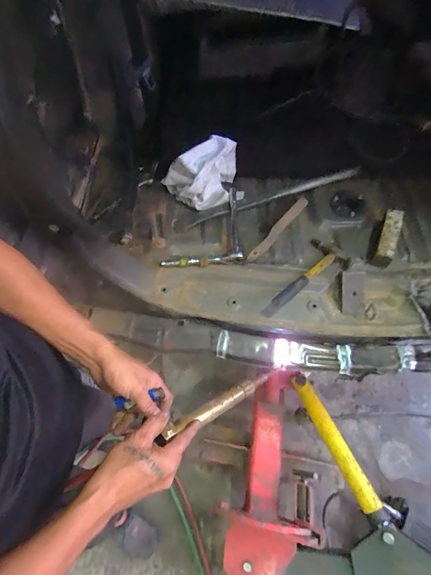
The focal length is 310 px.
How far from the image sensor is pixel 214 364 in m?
1.31

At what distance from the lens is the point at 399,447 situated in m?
1.29

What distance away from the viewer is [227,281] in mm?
730

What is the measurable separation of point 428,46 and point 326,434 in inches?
47.78

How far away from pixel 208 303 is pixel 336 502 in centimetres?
106.0

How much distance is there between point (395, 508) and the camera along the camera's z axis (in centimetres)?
108.4

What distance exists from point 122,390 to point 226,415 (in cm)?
89.9

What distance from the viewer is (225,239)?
2.603 ft

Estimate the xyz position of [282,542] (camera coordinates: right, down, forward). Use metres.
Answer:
(0.188, 0.739, 0.935)

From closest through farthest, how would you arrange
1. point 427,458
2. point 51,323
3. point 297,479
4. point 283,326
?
1. point 51,323
2. point 283,326
3. point 297,479
4. point 427,458

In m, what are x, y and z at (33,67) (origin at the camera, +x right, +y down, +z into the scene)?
(-0.532, -0.641, 0.854)

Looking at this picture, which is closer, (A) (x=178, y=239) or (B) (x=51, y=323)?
(B) (x=51, y=323)

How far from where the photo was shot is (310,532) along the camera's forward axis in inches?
36.15

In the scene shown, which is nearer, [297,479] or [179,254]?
[179,254]

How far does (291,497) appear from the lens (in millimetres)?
1182

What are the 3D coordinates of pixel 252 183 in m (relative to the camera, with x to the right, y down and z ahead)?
(0.096, -0.293, 0.877)

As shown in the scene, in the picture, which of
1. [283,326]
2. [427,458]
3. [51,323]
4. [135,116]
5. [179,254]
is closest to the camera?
[51,323]

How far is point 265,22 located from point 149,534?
1676 millimetres

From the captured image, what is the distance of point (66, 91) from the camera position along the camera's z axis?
2.871ft

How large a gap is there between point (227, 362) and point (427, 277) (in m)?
0.77

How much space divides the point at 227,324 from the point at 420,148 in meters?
0.75

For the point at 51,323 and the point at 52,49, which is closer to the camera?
the point at 51,323

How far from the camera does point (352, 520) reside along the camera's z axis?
122.4 centimetres
